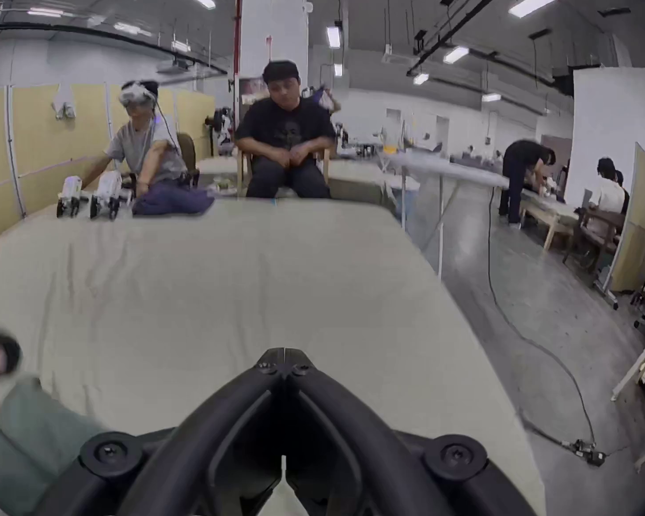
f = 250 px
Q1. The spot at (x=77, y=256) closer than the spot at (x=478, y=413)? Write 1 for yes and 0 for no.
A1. 0

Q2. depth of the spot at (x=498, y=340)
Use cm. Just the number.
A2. 108.7

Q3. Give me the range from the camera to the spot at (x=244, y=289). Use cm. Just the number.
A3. 47.5

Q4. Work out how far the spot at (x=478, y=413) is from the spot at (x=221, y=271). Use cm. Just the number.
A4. 54.2

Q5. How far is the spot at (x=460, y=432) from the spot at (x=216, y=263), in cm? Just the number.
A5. 56.6

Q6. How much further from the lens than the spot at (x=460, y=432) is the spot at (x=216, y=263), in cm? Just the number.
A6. 31.0

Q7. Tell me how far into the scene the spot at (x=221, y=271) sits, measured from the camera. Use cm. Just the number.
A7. 52.3

